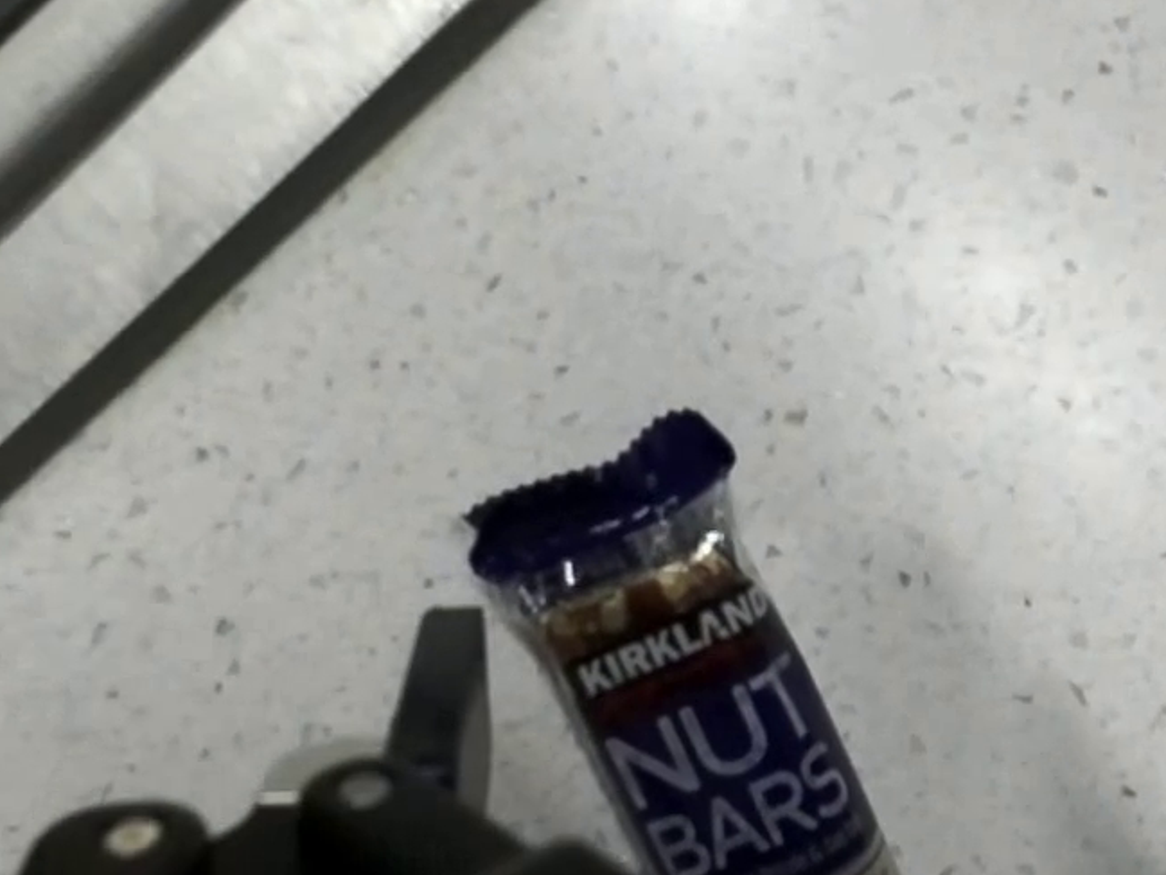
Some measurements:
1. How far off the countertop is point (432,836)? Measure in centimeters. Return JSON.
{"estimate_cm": 10}
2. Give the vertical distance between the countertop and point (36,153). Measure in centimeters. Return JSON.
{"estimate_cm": 0}
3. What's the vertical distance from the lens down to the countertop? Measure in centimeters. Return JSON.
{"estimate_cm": 21}
